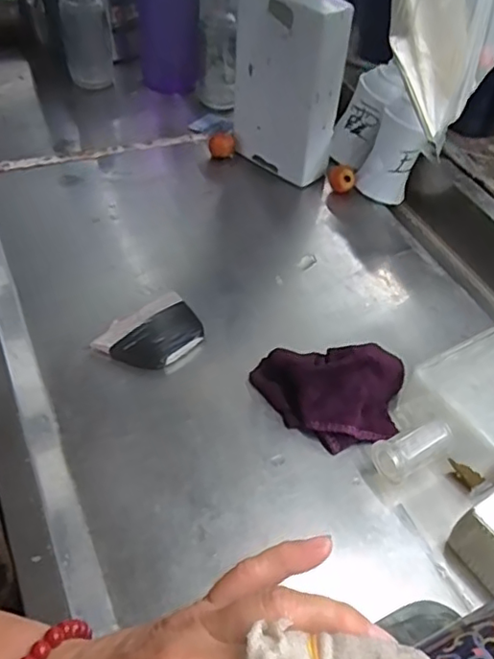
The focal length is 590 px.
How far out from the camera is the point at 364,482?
40.1 centimetres

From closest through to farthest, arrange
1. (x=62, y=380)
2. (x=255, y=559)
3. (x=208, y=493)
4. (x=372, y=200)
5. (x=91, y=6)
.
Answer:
1. (x=255, y=559)
2. (x=208, y=493)
3. (x=62, y=380)
4. (x=372, y=200)
5. (x=91, y=6)

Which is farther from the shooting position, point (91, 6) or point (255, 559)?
point (91, 6)

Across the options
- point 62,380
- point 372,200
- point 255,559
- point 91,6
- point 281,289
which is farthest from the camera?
point 91,6

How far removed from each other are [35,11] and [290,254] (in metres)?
0.457

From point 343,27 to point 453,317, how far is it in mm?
282

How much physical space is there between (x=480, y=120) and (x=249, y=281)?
345 mm

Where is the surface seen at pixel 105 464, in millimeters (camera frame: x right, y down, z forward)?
(-95, 91, 398)

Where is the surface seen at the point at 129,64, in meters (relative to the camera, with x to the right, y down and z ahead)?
(-0.155, -0.353, 0.824)

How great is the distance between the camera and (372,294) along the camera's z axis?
1.756 ft

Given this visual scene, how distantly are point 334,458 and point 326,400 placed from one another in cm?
4.1

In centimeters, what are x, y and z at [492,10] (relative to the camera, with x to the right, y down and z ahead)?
(18.3, -23.6, 44.4)

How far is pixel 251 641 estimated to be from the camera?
0.197 m

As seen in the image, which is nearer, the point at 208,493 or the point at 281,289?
the point at 208,493

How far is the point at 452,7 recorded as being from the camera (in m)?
0.396

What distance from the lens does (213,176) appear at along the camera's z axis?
660 millimetres

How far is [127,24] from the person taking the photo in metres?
0.777

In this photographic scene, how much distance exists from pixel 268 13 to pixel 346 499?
1.450 feet

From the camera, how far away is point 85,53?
0.733m

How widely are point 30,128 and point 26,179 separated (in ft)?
0.368

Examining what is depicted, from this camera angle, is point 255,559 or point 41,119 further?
point 41,119

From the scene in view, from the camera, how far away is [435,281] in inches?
22.23

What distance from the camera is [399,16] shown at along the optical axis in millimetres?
407
